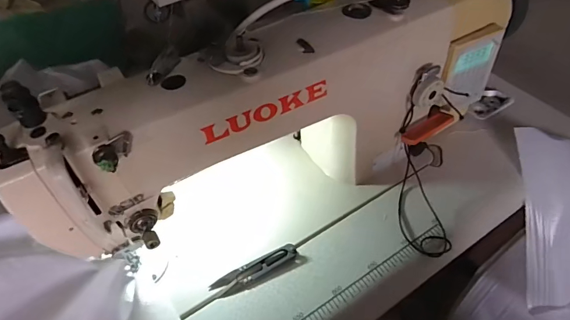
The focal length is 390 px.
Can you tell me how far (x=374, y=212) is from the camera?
0.496 meters

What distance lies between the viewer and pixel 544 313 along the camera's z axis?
1.844ft

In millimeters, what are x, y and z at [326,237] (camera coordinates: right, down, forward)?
(51, 94, 476)

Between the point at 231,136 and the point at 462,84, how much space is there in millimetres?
314

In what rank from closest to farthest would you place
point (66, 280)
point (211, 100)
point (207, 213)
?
1. point (211, 100)
2. point (66, 280)
3. point (207, 213)

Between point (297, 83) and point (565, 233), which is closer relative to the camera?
point (297, 83)

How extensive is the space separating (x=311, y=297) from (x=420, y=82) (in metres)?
0.267

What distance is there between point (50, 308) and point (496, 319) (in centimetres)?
62.0

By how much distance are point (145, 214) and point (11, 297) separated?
151mm

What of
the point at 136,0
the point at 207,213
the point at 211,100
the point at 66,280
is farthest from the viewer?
the point at 136,0

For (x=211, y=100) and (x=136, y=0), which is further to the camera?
(x=136, y=0)

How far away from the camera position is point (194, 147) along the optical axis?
344 millimetres

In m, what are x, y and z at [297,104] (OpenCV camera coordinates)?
(0.012, -0.053, 0.370)

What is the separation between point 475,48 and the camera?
44.7cm

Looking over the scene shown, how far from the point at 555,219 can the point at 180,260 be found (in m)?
0.493

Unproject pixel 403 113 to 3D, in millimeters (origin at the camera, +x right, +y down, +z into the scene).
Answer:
(150, -60, 487)

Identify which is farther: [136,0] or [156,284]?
[136,0]

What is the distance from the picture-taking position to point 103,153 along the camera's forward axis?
0.975 feet

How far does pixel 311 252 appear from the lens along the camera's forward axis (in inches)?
18.26

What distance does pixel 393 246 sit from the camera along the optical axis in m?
0.461

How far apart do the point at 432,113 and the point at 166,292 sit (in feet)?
1.291

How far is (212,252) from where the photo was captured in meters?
0.482

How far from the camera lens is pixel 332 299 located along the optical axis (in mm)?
426
